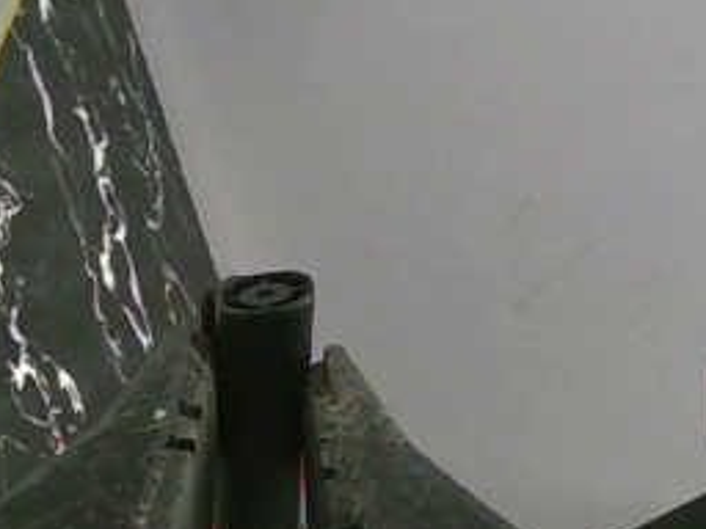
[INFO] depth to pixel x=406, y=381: 78.3 cm.
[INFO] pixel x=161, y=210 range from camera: 72.8 cm.
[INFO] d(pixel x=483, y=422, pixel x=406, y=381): 5.6 cm.
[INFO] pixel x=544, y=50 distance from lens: 73.3 cm.
